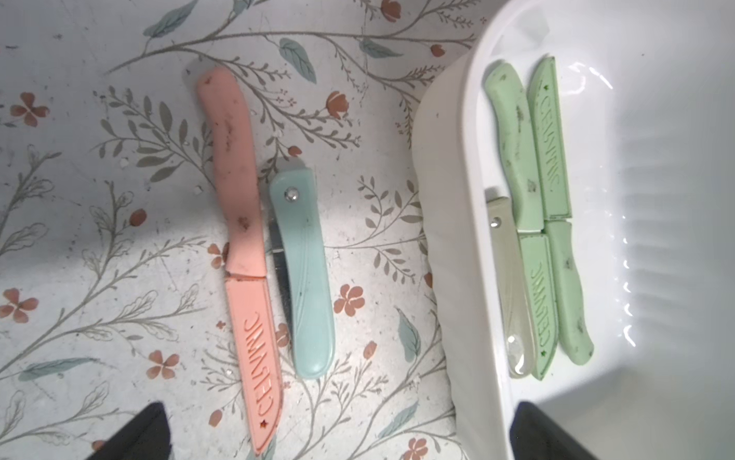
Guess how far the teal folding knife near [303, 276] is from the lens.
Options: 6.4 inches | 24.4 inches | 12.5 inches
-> 6.4 inches
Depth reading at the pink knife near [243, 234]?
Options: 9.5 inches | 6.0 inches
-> 6.0 inches
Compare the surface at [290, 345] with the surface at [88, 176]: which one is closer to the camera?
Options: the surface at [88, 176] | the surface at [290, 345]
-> the surface at [88, 176]
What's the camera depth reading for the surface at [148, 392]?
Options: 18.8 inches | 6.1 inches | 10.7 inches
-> 6.1 inches
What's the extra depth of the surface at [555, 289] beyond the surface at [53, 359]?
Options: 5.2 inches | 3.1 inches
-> 3.1 inches
